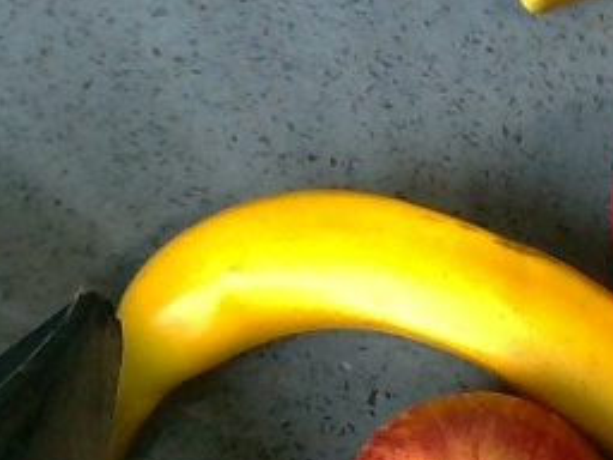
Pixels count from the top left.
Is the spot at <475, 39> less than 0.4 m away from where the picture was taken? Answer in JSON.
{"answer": true}
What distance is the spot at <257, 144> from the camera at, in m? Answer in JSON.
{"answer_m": 0.312}
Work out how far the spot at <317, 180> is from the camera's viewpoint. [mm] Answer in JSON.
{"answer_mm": 304}
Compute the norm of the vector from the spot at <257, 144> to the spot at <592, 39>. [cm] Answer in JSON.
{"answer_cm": 11.5}
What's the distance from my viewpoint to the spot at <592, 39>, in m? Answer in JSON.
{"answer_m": 0.302}
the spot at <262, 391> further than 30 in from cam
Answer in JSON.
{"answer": false}
